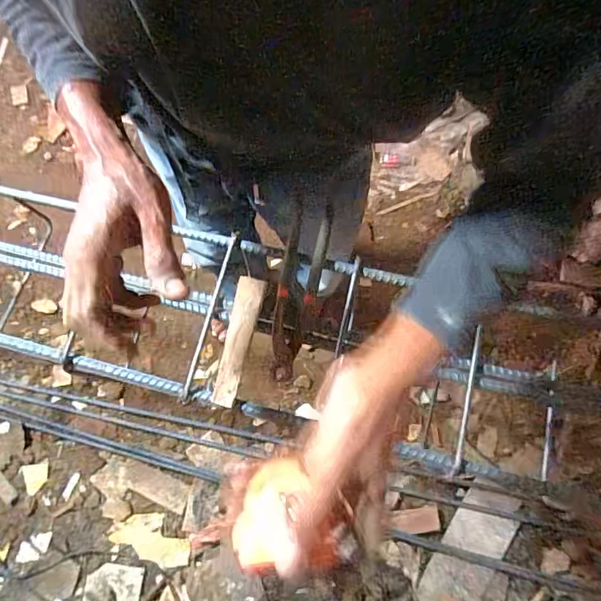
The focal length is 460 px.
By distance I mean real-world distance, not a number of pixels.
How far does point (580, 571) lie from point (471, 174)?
1107 mm

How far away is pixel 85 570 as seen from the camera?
46.99 inches

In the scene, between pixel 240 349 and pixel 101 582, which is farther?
pixel 101 582

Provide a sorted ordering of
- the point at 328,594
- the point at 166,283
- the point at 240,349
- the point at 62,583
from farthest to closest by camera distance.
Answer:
the point at 62,583
the point at 328,594
the point at 240,349
the point at 166,283

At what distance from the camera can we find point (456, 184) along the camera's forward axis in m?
1.426

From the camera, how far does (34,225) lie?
1.409m

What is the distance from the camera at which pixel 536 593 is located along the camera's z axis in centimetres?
118.6

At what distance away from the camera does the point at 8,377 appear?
1287 millimetres

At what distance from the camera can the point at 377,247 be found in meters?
1.414

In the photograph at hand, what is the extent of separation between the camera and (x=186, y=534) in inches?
47.92

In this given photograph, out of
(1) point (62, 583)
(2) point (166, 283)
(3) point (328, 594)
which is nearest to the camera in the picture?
(2) point (166, 283)

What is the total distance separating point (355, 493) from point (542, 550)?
1.218 m

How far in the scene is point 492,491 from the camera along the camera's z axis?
1280mm

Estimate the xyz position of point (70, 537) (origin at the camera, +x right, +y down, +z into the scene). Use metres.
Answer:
(-0.608, 0.624, 1.223)

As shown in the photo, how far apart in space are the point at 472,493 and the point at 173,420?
851 mm

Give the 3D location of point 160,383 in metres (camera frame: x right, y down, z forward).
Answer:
(-0.160, 0.093, 0.521)

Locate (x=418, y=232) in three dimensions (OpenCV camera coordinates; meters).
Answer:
(0.368, -0.213, 1.411)

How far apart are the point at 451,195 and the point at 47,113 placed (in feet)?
4.372

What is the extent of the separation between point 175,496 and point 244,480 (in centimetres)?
18.6

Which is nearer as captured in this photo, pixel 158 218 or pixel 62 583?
pixel 158 218

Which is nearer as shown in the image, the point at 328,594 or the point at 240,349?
the point at 240,349

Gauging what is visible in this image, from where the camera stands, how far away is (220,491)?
121.8cm

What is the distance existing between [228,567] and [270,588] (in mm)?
112
